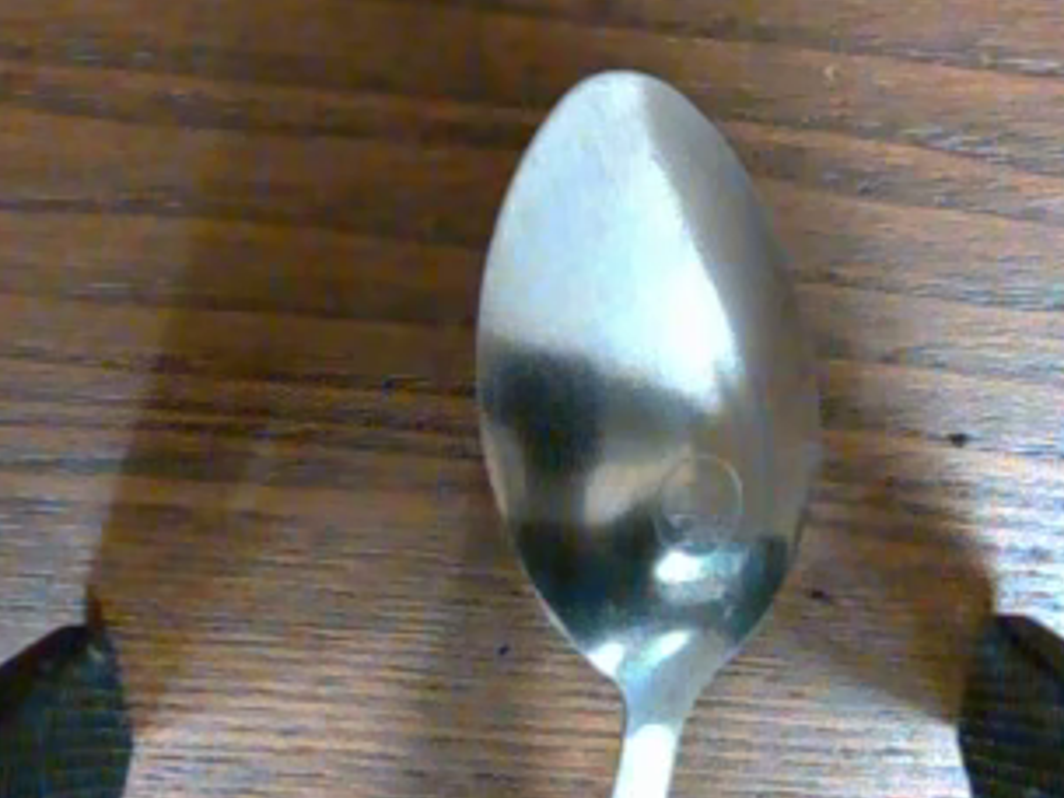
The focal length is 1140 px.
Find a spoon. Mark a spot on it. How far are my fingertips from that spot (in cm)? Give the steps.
Where the fingertips would meet: at (542, 682), depth ≈ 9.5 cm
Spoon: at (645, 362), depth ≈ 7.7 cm
Ahead = object depth - fingertip depth = 7.7 - 9.5 = -1.8 cm
Right of the fingertips ≈ 0.7 cm
Down from the fingertips ≈ -2.8 cm
Straight-line distance = √(ahead² + right² + down²) = √((-1.8)² + 0.7² + (-2.8)²) = 3.4 cm
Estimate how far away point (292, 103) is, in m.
0.084
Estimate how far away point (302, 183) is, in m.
0.086
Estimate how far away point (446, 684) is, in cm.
9.7
